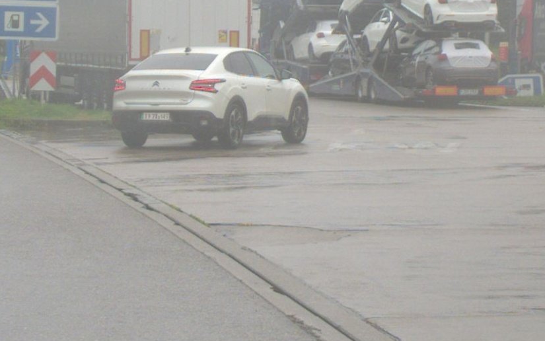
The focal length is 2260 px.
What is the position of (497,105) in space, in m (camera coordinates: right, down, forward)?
(5.78, -1.67, 58.45)

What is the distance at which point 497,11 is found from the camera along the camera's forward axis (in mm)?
58306

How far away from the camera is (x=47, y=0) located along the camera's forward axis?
1871 inches

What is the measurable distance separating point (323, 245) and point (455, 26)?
40.9 m

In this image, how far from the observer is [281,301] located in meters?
13.9

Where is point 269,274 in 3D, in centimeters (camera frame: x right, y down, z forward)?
(-3, 72, 1575)

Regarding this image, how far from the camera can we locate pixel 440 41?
6104 centimetres

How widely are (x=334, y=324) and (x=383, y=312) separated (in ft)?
3.28

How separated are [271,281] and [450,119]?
43514 millimetres

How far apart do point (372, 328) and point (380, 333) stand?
33 centimetres

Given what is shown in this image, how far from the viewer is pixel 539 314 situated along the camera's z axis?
13.3 metres

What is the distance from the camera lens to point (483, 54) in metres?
58.1

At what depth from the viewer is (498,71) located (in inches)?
2287

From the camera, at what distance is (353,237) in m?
18.5

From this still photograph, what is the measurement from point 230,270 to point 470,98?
4273 cm

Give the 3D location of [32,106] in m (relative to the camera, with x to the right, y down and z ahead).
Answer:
(-4.67, -1.23, 43.95)

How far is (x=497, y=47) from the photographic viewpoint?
58.3 m
